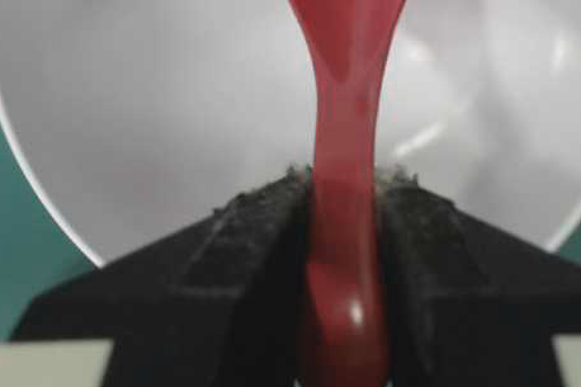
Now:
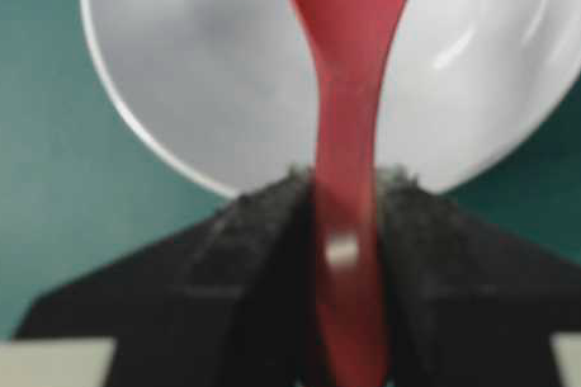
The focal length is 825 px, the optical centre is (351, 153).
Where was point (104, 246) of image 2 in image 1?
[52, 260]
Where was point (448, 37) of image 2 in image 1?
[429, 58]
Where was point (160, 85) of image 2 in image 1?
[91, 161]
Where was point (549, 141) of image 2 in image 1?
hidden
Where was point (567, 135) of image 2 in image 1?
hidden
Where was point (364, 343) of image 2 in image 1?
moved
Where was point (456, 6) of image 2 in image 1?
[439, 20]
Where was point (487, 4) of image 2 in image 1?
[477, 27]
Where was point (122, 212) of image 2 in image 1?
hidden
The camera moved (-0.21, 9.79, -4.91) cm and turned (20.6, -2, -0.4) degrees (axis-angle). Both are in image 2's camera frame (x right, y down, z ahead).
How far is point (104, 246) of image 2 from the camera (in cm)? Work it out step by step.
In image 1: (52, 260)
Lens distortion: small
Corrected for the turn = (52, 260) rotated by (-20.6, 2, 0.4) degrees = (49, 585)
Disparity in y = 585 - 246 = 339 px
Pixels from centre = 585 - 153 = 432 px
Depth = (focal length * move down - pixels from centre * move ahead) / disparity = (825 * 9.79 - 432 * (-4.91)) / 339 = (8076.75 - (-2121.12)) / 339 = 10197.87 / 339 = 30.1 cm
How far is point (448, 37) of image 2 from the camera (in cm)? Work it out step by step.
In image 1: (429, 58)
Lens distortion: small
Corrected for the turn = (429, 58) rotated by (-20.6, 2, 0.4) degrees = (460, 360)
Disparity in y = 360 - 37 = 323 px
Pixels from centre = 360 - 153 = 207 px
Depth = (focal length * move down - pixels from centre * move ahead) / disparity = (825 * 9.79 - 207 * (-4.91)) / 323 = (8076.75 - (-1016.37)) / 323 = 9093.12 / 323 = 28.2 cm
